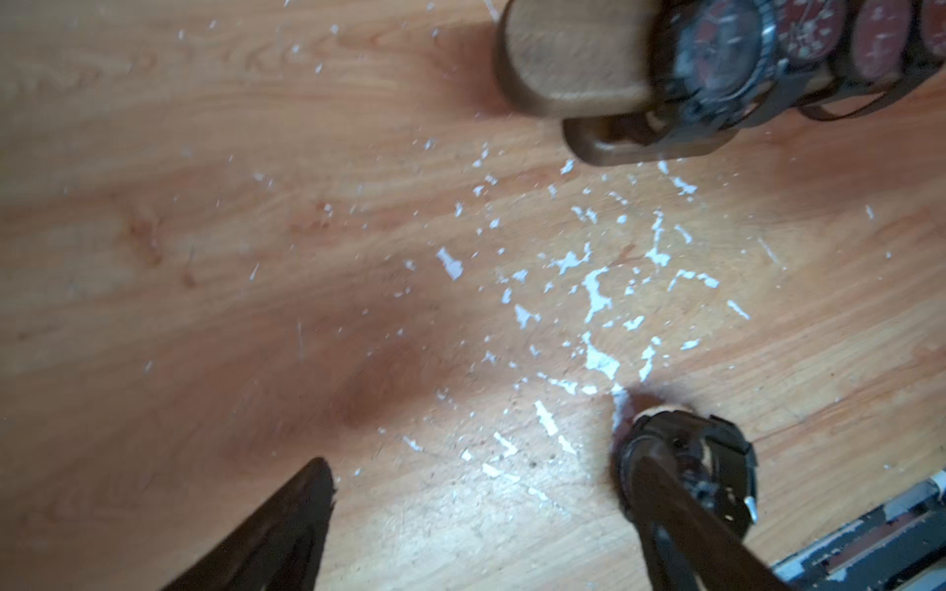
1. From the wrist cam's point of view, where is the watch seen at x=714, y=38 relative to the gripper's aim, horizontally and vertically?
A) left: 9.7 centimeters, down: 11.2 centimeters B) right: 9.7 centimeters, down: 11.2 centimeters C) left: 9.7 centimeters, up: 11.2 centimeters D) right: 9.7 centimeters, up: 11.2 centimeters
D) right: 9.7 centimeters, up: 11.2 centimeters
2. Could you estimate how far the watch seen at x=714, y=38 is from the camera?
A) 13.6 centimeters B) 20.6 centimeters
A) 13.6 centimeters
